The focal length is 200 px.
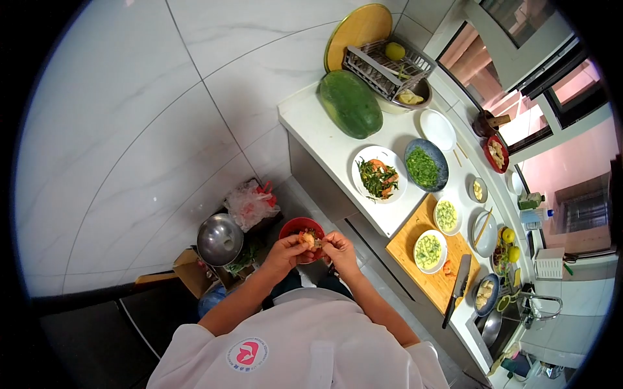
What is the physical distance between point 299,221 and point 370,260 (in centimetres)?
62.4

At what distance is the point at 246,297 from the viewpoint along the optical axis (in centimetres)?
37.5

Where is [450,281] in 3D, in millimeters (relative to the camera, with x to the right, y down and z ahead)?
(515, 308, 621)

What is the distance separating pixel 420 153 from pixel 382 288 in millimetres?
1242

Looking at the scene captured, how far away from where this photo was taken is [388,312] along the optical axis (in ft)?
1.232

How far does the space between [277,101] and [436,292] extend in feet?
2.975

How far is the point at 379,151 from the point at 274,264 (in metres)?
0.503

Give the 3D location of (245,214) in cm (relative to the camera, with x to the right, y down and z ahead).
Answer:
(-34.5, 5.1, 87.7)

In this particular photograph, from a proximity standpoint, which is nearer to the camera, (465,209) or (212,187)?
(465,209)

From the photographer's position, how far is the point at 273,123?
704 millimetres

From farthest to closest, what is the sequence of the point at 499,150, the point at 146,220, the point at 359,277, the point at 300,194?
the point at 300,194 → the point at 499,150 → the point at 146,220 → the point at 359,277

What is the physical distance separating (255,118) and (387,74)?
45.6 cm

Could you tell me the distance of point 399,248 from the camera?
605 millimetres

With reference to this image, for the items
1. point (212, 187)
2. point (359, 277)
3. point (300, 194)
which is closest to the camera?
point (359, 277)

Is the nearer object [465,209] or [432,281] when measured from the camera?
[432,281]

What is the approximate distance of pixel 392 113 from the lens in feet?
2.353

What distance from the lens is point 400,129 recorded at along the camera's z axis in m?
0.705

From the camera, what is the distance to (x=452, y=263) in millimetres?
625

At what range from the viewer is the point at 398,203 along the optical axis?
0.640 m

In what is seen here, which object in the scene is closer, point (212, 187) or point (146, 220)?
point (146, 220)

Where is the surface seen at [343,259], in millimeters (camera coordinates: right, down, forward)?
(52, 126, 434)

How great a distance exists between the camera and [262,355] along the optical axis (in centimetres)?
17.1

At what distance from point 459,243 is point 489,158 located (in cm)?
40.0
